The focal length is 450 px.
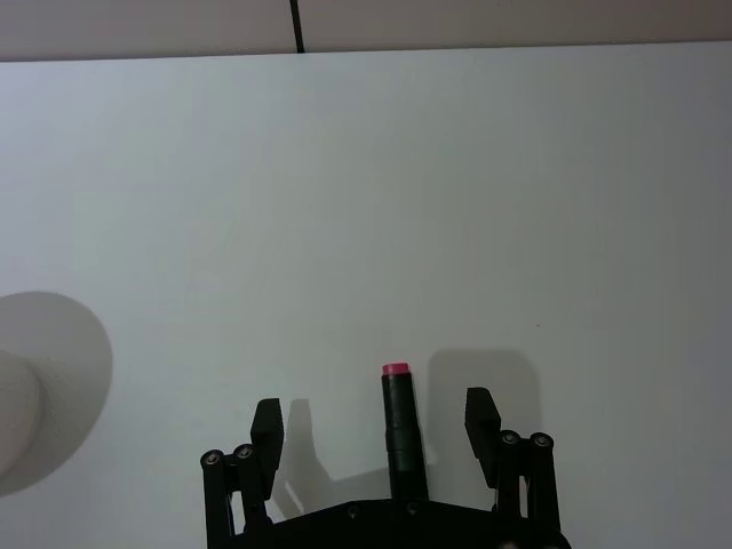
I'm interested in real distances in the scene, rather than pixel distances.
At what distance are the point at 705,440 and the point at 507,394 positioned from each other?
97 millimetres

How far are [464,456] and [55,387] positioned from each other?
0.658ft

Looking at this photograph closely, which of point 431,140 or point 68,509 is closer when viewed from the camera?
point 68,509

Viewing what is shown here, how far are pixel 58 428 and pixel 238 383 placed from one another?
0.09 metres

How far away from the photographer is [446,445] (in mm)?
214

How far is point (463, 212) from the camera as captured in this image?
0.26m

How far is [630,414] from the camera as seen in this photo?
22.0cm

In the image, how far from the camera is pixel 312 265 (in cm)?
24.4

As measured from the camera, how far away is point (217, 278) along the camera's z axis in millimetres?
240

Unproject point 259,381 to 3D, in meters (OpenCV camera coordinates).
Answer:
(-0.052, 0.053, 0.222)

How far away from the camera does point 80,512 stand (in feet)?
0.66

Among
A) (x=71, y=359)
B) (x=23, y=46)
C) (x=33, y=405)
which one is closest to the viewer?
(x=33, y=405)

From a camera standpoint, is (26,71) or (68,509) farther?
(26,71)

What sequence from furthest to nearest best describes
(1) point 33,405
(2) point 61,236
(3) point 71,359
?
(2) point 61,236 > (3) point 71,359 > (1) point 33,405

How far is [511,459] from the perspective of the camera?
139 mm

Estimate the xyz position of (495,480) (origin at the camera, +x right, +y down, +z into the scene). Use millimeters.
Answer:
(42, 65, 142)

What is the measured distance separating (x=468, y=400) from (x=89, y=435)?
17.7 centimetres

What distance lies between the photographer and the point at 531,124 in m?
0.28

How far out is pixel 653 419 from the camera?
0.22 meters

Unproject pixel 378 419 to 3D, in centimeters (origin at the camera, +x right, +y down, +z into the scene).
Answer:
(0.7, 7.0, 21.7)

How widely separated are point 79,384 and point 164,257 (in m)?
0.07

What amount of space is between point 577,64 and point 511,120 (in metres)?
0.07

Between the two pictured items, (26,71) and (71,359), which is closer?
(71,359)
